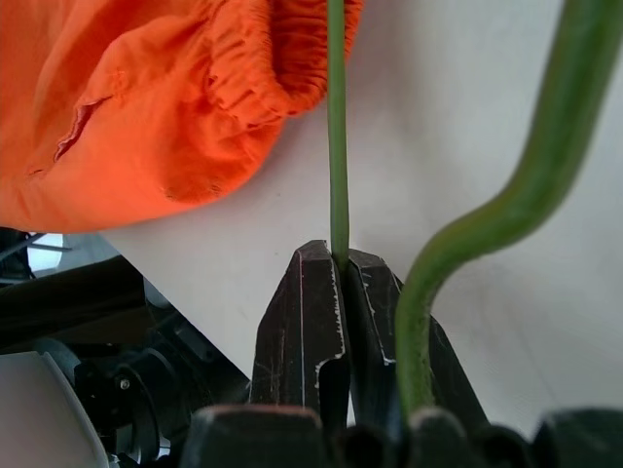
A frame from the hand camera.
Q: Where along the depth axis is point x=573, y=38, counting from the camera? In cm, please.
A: 6.2 cm
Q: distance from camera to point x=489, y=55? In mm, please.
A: 94 mm
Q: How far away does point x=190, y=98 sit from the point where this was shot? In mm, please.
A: 114 mm
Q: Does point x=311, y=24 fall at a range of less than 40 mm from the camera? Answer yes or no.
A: no
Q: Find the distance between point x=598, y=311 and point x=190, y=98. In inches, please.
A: 4.8 in
